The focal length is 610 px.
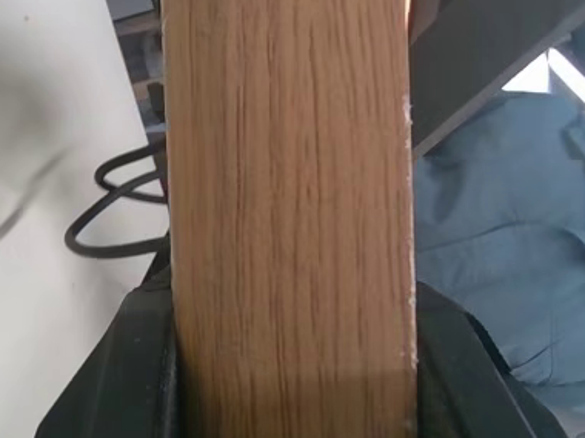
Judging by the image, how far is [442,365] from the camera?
7.0 cm

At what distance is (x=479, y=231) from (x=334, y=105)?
2.891ft

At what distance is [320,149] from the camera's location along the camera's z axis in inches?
2.79

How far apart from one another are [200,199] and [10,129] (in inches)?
11.92

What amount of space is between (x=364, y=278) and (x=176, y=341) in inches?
0.95

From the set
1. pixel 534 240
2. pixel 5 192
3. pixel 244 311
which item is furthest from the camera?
pixel 534 240

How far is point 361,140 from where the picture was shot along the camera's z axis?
71 millimetres

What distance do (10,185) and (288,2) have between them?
286 mm

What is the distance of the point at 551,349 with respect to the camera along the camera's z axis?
902 mm

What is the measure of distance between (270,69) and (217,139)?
10mm

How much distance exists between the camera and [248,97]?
0.072 meters

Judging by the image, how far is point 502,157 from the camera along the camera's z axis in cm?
93.0

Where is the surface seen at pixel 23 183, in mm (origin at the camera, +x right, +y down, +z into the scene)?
(-152, -20, 330)

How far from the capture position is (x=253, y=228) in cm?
6.9

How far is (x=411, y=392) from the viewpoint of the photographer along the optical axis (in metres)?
0.070

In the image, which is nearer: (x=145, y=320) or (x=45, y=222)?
(x=145, y=320)

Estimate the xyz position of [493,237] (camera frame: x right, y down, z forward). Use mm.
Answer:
(284, 27, 907)

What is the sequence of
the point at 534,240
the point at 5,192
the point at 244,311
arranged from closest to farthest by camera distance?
the point at 244,311
the point at 5,192
the point at 534,240

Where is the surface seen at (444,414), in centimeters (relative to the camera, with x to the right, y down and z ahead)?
(1.6, 2.1, 6.5)

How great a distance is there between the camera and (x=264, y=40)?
0.073 meters

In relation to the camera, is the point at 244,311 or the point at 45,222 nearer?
the point at 244,311

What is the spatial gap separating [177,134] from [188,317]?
0.022 m

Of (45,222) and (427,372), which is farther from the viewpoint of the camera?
(45,222)
